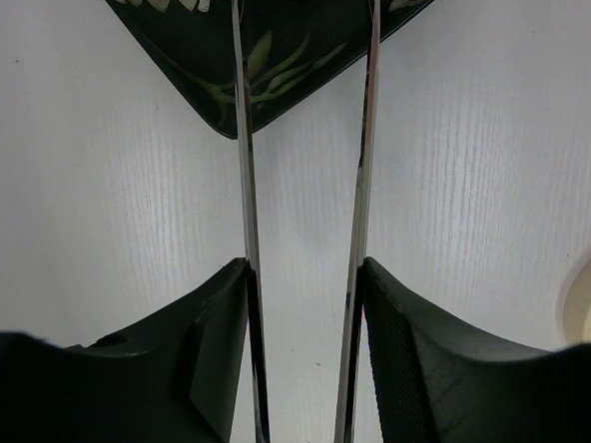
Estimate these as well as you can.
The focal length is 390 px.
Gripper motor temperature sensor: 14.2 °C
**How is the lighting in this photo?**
Dim and greyish.

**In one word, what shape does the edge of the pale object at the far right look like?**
Curved

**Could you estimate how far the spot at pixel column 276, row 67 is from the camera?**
0.211 metres

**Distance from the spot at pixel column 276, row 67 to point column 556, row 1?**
0.158 metres

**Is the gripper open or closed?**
It is open.

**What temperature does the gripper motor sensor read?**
The gripper motor sensor reads 14.2 °C.

